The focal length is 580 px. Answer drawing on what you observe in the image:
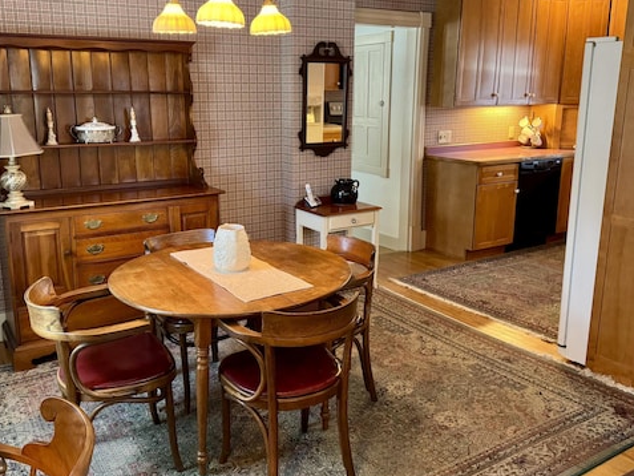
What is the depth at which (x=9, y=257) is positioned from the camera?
3183mm

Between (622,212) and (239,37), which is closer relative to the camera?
(622,212)

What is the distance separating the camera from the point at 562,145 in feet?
20.3

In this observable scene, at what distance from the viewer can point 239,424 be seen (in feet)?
9.20

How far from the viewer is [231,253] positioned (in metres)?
2.61

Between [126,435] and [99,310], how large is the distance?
1.03 meters

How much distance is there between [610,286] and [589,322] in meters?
0.27

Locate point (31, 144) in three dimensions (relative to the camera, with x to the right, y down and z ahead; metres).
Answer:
(-1.60, -0.53, 3.20)

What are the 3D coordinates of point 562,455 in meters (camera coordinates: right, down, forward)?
(1.07, 0.95, 2.60)

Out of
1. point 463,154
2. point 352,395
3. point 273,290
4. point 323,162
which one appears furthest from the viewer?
point 463,154

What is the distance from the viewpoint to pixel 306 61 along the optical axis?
4326mm

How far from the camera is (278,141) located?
456 cm

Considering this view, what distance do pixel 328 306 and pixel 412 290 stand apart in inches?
79.0

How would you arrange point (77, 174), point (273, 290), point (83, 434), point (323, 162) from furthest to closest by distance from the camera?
point (323, 162)
point (77, 174)
point (273, 290)
point (83, 434)

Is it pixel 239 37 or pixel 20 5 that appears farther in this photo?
pixel 239 37

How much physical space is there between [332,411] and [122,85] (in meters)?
2.47

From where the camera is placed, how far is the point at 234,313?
7.17ft

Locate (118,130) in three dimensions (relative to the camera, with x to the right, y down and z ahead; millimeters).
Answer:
(-1332, -720, 3835)

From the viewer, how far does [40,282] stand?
7.91 ft

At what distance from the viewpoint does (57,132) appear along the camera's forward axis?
11.9 feet

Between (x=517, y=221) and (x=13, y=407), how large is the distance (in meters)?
4.53

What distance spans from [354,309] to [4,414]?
186 cm

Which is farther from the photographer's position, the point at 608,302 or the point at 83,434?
the point at 608,302
